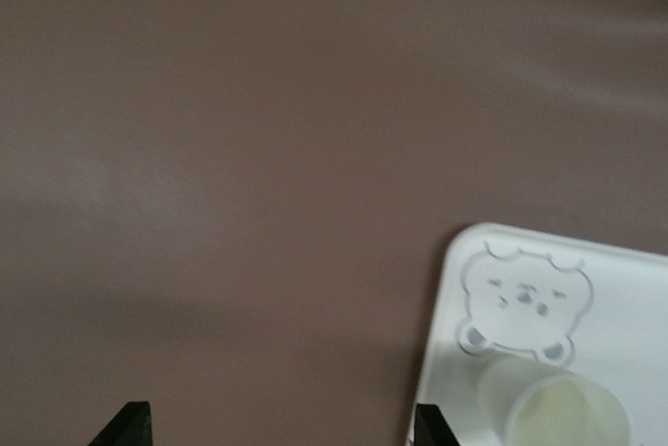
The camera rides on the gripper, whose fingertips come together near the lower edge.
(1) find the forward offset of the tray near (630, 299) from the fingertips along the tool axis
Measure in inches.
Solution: 7.3 inches.
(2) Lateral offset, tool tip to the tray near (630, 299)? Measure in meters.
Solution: Right: 0.261 meters.
